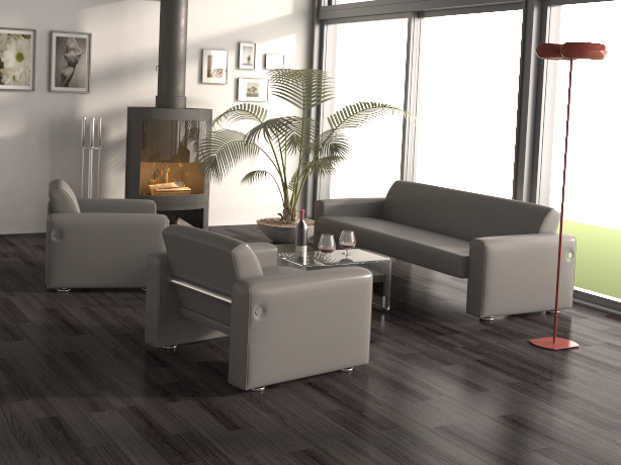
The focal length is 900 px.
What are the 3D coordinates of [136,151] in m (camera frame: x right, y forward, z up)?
(-1.61, 8.15, 0.75)

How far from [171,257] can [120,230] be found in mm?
1456

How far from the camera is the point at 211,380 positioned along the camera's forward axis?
453 cm

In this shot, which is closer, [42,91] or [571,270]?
[571,270]

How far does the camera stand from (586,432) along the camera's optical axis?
164 inches

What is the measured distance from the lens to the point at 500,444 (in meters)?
3.96

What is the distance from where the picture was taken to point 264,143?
31.3ft

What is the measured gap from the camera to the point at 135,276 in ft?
20.4

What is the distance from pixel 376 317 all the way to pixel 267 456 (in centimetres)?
239

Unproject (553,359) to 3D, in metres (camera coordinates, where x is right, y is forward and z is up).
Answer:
(1.36, 5.26, -0.70)

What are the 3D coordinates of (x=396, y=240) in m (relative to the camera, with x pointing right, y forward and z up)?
(0.62, 6.59, -0.05)

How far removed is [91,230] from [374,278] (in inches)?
76.8

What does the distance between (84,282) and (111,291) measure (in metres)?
0.21

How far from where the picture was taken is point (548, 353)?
5.38 m

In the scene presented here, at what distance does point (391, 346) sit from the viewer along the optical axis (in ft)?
17.5

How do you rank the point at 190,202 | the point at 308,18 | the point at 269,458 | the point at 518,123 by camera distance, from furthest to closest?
the point at 308,18 → the point at 190,202 → the point at 518,123 → the point at 269,458

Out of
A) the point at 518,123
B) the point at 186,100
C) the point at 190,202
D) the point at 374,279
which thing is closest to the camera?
the point at 374,279

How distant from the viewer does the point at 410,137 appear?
844cm

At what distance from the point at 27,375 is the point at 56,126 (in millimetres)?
4394

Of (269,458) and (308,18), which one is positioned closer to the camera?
(269,458)

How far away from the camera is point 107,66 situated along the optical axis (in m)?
8.50

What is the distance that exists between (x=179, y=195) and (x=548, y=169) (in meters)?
3.30

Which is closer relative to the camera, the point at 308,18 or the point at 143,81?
the point at 143,81
